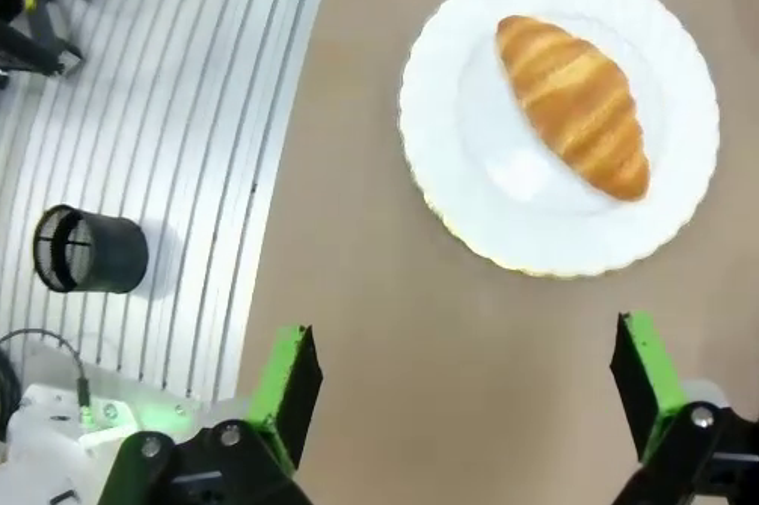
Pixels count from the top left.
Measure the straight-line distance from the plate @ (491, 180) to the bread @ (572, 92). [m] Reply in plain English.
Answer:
The Euclidean distance from the plate @ (491, 180) to the bread @ (572, 92) measures 0.078 metres.
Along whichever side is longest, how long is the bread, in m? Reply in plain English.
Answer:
Lengthwise, the bread comes in at around 0.141 metres.
